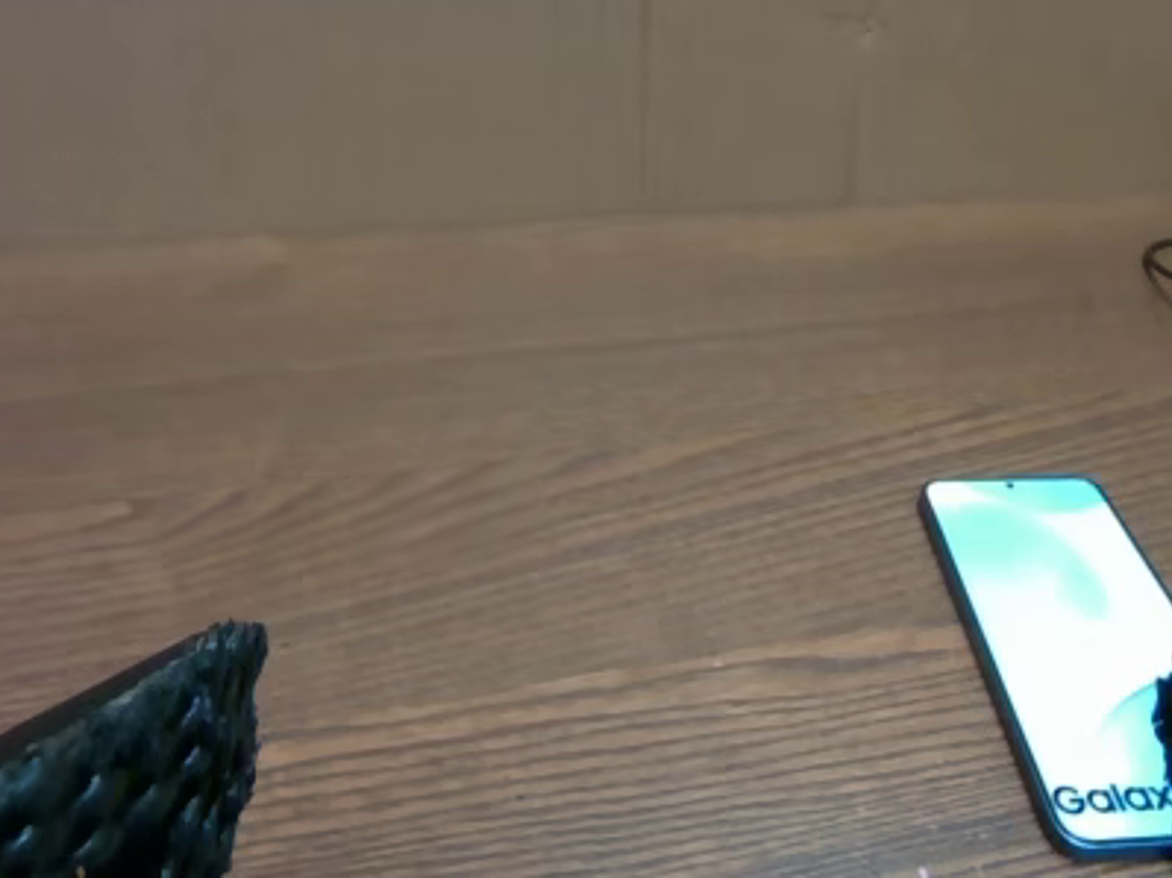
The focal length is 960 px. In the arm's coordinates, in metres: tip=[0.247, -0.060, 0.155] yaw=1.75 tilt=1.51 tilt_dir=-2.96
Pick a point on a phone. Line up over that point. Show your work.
Phone: at (1061, 597)
Spot straight below the gripper: below the picture
Error right in the picture ≈ 0.129 m
Error up in the picture ≈ 0.182 m
Picture right, in the arm's axes = (cos(yaw), sin(yaw)) = (cos(1.75), sin(1.75)) = (-0.178, 0.984)
Picture up, in the arm's axes = (-sin(yaw), cos(yaw)) = (-0.984, -0.178)
Move = error right × picture right + error up × picture up = 0.129 × (-0.178, 0.984) + 0.182 × (-0.984, -0.178) = (-0.202, 0.095) m
Target = tip + move = (0.247, -0.060) + (-0.202, 0.095) = (0.045, 0.035) m
Distance to move = √((-0.202)² + 0.095²) = 0.223 m
Lined up to begin with (within 0.02 m)? 0.223 ≥ 0.02, so no
